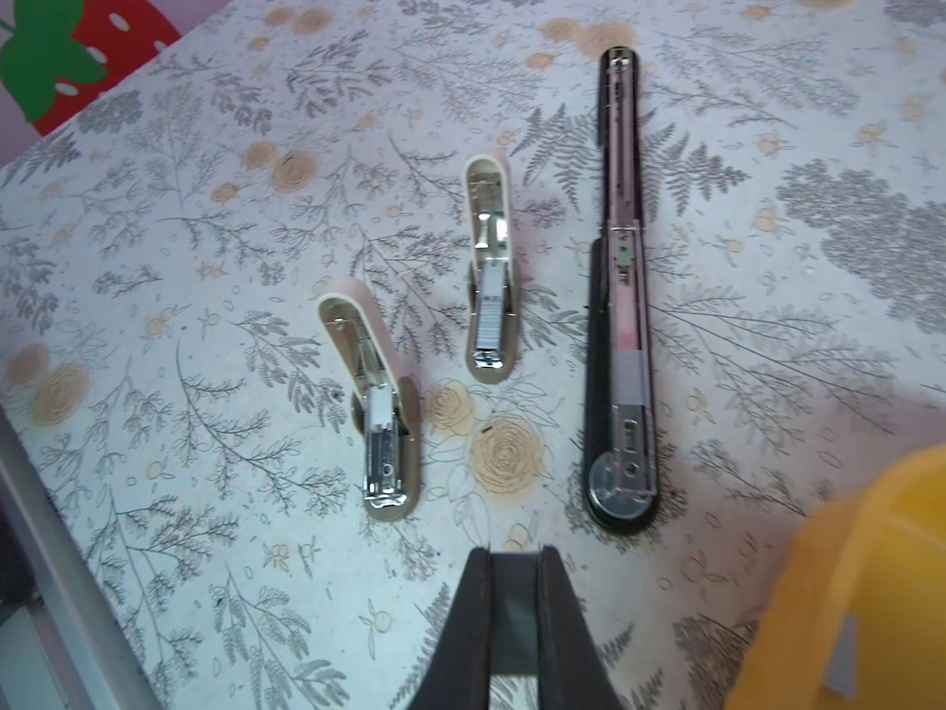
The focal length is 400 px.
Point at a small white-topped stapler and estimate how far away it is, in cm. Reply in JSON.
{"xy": [493, 272], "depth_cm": 22.2}
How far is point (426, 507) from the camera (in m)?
0.20
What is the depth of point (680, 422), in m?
0.20
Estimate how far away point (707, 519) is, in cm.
18.5
